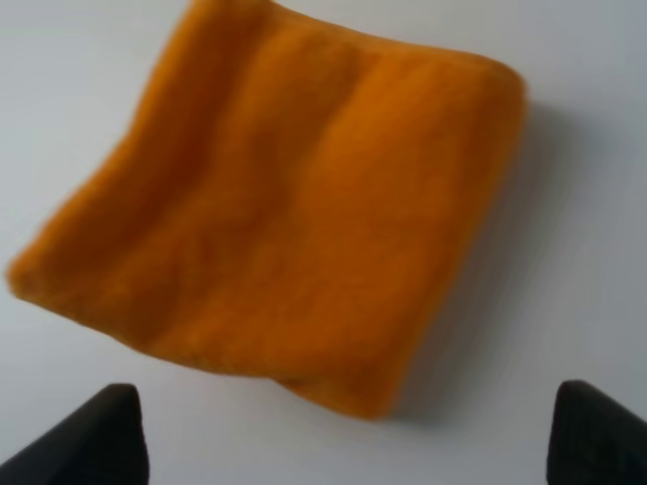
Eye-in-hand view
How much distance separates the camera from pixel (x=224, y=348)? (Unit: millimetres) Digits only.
260

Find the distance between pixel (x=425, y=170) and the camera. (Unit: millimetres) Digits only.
260

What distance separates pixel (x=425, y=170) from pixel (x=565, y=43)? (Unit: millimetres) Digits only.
106

